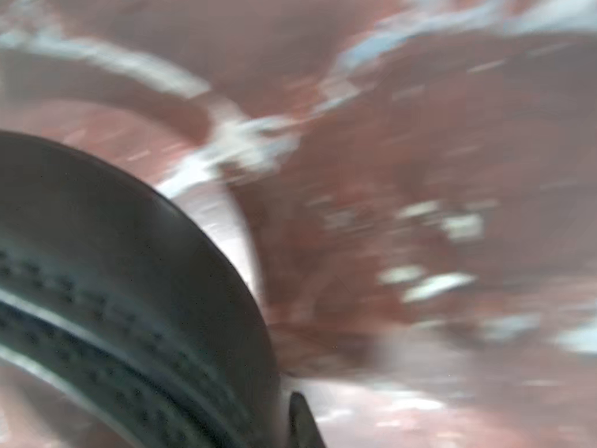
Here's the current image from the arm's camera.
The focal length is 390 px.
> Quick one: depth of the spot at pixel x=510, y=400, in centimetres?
Somewhere near 10 cm.
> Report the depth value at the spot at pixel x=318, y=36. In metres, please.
0.08 m or so.
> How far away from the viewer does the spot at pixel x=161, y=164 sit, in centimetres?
Maybe 9 cm.
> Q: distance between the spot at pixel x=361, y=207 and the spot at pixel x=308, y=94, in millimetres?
I'd say 27 mm.
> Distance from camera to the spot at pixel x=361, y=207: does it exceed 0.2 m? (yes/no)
No
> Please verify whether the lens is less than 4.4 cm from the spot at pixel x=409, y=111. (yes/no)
No
